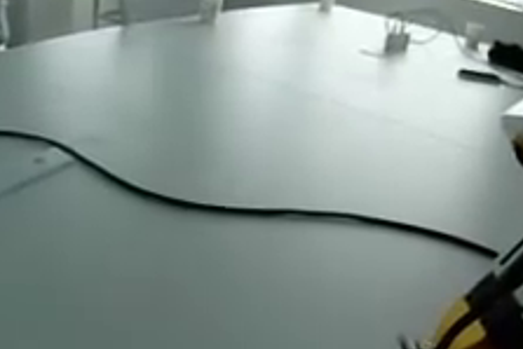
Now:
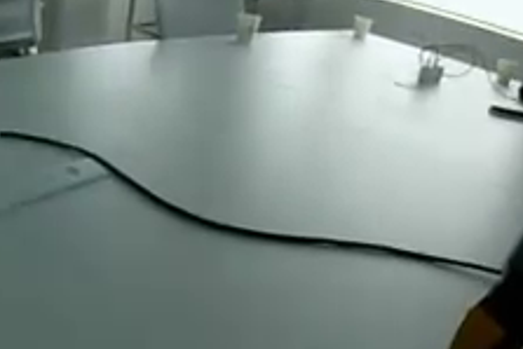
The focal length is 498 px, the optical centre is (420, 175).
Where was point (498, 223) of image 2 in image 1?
[469, 185]
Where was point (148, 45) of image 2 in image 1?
[113, 32]
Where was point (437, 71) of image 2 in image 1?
[404, 38]
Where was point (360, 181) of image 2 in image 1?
[328, 151]
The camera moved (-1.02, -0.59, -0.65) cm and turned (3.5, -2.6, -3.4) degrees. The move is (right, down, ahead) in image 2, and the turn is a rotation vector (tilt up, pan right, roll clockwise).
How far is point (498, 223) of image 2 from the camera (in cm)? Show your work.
Same point in image 1: (469, 185)
Lens distortion: small
Corrected for the turn = (469, 185) rotated by (-3.5, 2.6, 3.4) degrees = (491, 219)
Parallax in x = 491 − 498 = -7 px, too small to triangulate
Estimated depth ≈ 69.0 cm
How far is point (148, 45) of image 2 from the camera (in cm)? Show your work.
Same point in image 1: (113, 32)
Lens distortion: too large to triangulate
Estimated depth ≈ 111.9 cm
